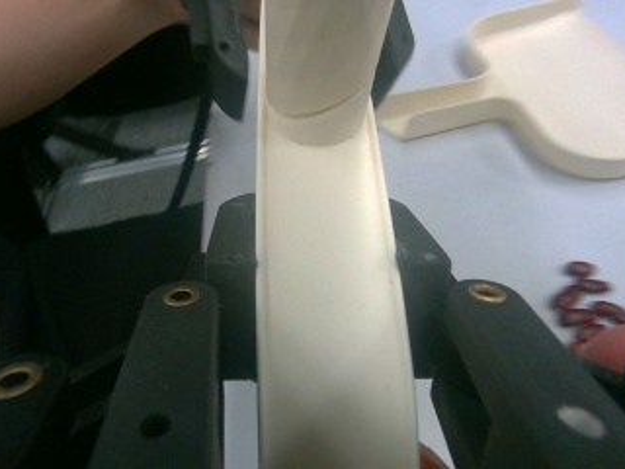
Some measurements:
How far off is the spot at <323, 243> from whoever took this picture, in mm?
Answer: Looks like 80 mm.
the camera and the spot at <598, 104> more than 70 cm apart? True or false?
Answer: false
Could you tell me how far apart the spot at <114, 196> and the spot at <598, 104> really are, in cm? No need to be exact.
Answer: Best guess: 115 cm.
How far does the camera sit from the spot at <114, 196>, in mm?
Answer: About 1167 mm from the camera.
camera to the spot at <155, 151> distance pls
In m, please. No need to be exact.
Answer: I'd estimate 1.26 m.
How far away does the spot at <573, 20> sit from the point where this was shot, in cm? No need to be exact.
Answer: Close to 35 cm.
